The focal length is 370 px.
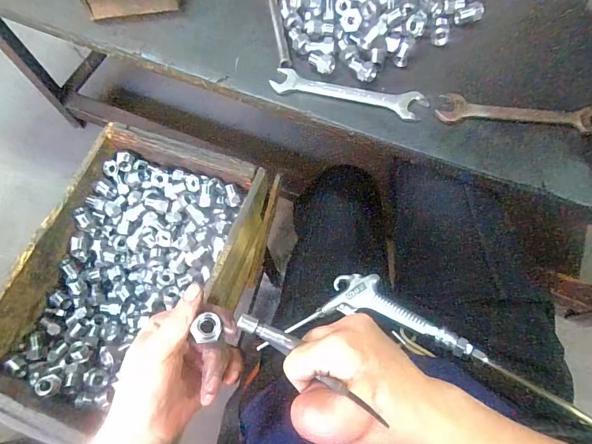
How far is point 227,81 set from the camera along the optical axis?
45.4cm

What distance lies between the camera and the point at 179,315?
0.28 metres

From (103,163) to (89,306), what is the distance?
0.630ft

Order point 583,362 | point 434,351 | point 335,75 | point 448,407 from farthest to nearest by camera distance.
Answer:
point 583,362 → point 335,75 → point 434,351 → point 448,407

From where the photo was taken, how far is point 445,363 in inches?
15.52

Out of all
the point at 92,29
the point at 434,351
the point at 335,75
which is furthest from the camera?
the point at 92,29

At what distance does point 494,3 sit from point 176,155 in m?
0.44

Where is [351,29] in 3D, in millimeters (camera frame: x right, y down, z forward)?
(65, -229, 438)

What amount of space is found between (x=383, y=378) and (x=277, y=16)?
0.43m

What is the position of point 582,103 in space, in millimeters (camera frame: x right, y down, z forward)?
(313, -130, 411)

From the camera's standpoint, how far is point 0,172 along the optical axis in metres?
1.27

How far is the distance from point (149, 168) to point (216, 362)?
33.2 centimetres

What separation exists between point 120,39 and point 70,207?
229 millimetres

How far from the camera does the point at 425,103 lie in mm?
422

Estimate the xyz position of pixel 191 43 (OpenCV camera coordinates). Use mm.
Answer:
(-136, -232, 478)

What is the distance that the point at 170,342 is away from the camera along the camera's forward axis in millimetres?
268

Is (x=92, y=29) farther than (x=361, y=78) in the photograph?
Yes

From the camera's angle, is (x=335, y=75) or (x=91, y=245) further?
(x=91, y=245)

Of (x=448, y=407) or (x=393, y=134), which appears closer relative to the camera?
(x=448, y=407)

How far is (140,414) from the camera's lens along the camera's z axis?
0.26 metres

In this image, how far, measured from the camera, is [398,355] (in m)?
0.25

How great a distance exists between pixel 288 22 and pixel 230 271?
1.045 ft

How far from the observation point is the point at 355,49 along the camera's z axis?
0.43 m
